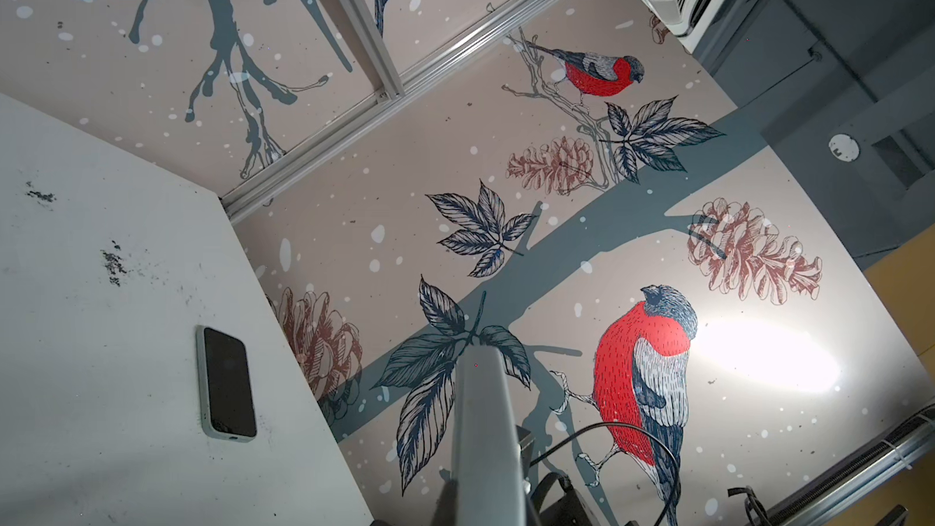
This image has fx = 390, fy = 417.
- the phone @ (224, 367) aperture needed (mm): 64
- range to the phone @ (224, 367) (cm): 52.8
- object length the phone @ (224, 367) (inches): 5.7
